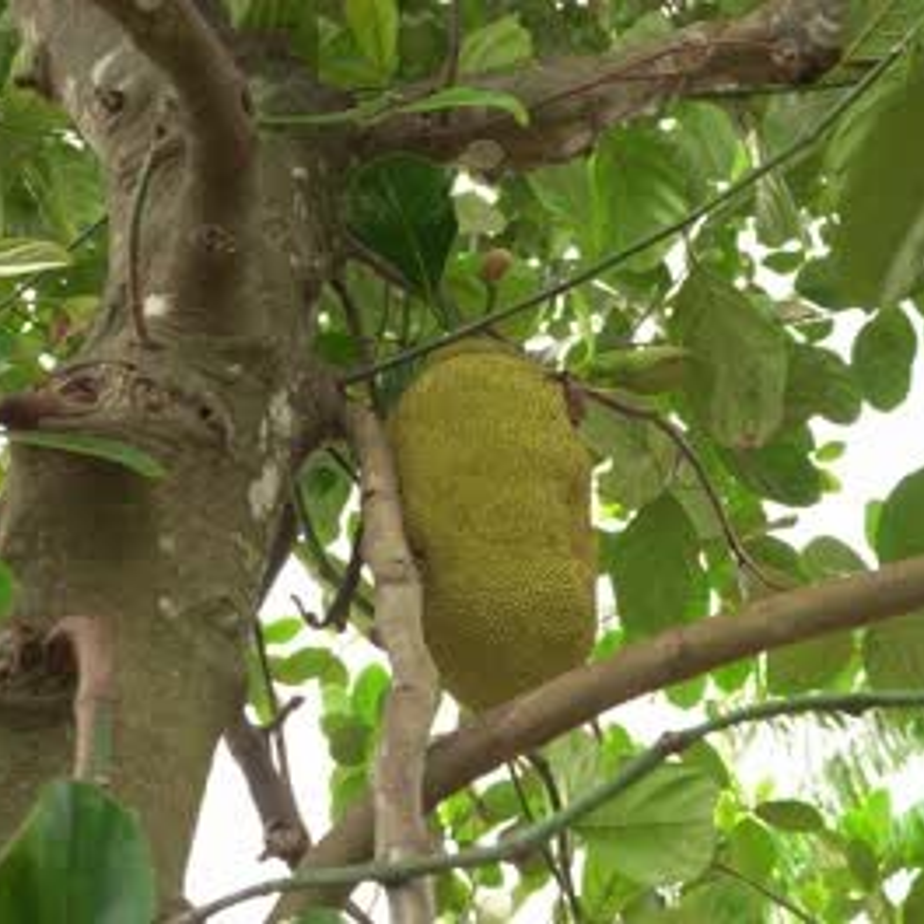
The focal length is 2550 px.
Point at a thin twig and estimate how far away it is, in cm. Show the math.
Position in the image: (649, 239)
Edges: (341, 379), (894, 57)
Apparent size = √((894 − 341)² + (379 − 57)²) = 640 px
Physical size ≈ 55.5 cm
Distance from the camera = focal length × physical size ÷ apparent size = 2550 × 55.5 ÷ 640 = 221.1 cm
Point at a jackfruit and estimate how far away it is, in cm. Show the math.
Position in the image: (498, 519)
Edges: (474, 341), (516, 694)
Apparent size = √((516 − 474)² + (694 − 341)²) = 355 px
Physical size ≈ 37.0 cm
Distance from the camera = focal length × physical size ÷ apparent size = 2550 × 37.0 ÷ 355 = 265.8 cm
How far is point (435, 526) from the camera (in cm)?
261.9
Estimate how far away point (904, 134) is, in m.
1.488
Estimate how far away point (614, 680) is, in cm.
200.5
